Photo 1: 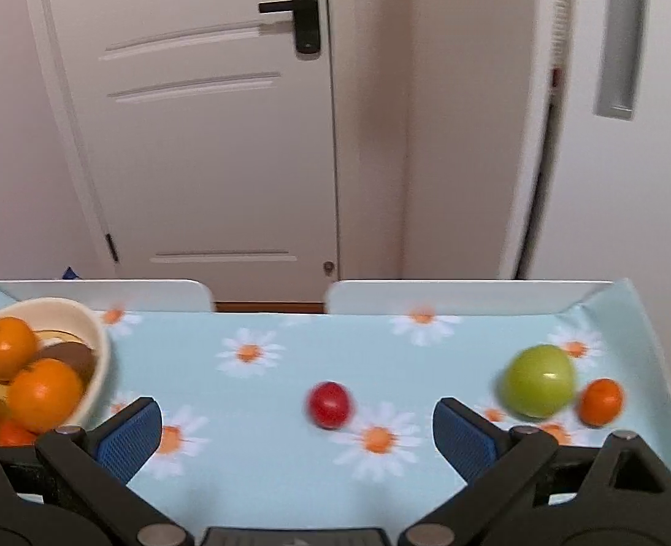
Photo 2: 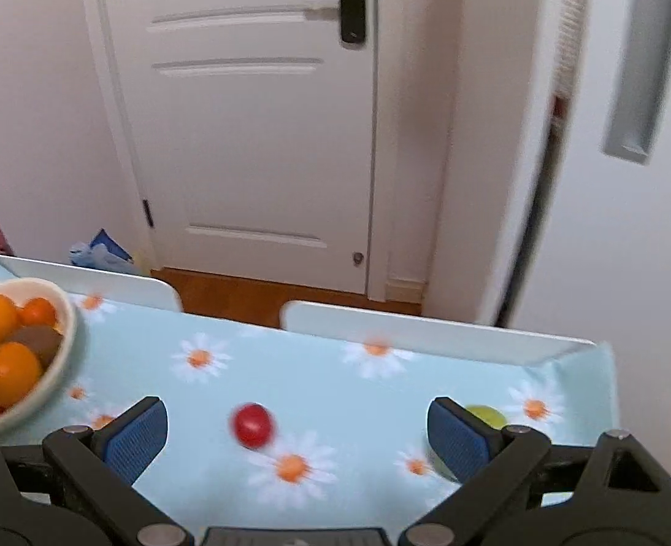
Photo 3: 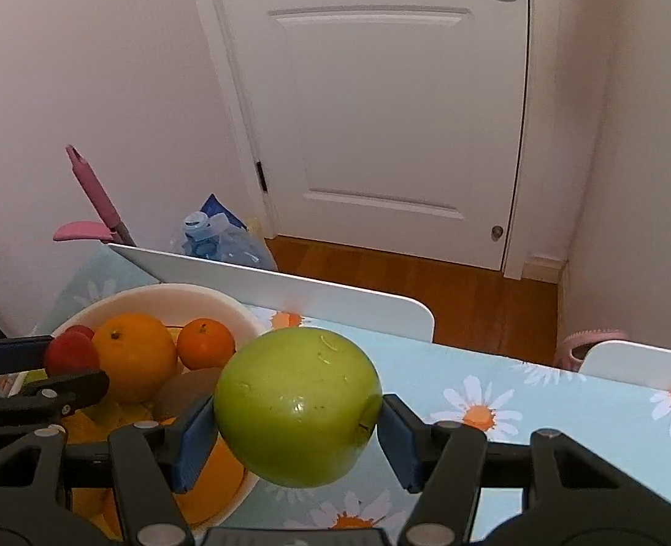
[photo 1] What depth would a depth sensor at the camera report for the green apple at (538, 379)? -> About 11.7 inches from the camera.
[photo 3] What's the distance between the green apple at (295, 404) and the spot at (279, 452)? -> Looks like 0.6 inches.
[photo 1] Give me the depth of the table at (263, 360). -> It's 14.7 inches away.
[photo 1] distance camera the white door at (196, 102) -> Its depth is about 45.5 inches.
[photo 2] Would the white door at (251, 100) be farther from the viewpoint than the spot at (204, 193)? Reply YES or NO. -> NO.
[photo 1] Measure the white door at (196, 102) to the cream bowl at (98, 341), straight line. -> I get 38.8 inches.
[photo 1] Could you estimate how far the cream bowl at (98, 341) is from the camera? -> Close to 13.6 inches.
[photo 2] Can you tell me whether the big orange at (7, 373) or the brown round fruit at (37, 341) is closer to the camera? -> The big orange is closer.
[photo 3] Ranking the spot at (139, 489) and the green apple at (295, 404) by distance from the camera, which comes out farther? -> The green apple at (295, 404).
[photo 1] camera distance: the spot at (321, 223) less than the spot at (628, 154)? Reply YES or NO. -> NO.
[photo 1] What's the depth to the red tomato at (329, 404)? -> The red tomato at (329, 404) sits about 12.2 inches away.
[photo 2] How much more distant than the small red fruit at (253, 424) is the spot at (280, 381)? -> The spot at (280, 381) is 2.3 inches farther back.
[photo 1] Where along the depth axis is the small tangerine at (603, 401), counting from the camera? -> I'd estimate 11.6 inches.
